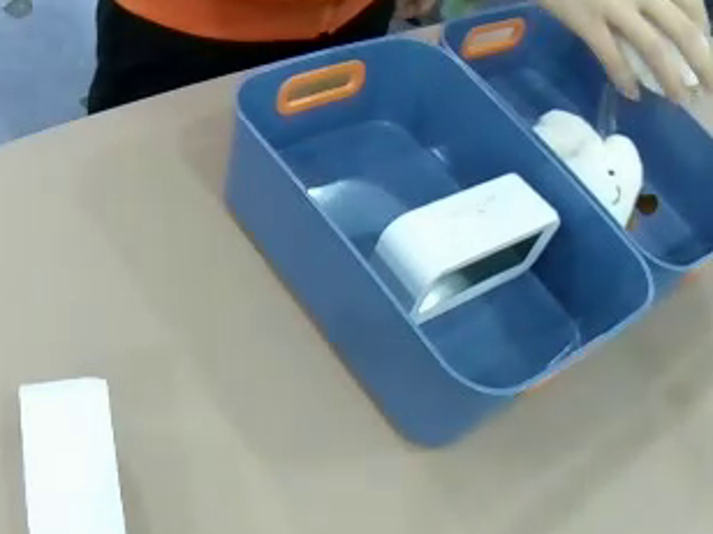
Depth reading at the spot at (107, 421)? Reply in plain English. The spot at (107, 421) sits 16.3 inches from the camera.
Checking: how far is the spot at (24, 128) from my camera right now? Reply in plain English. Relative to the camera, the spot at (24, 128) sits at a depth of 69.8 inches.
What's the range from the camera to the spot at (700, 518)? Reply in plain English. Along the camera's viewing axis, the spot at (700, 518) is 22.7 inches out.
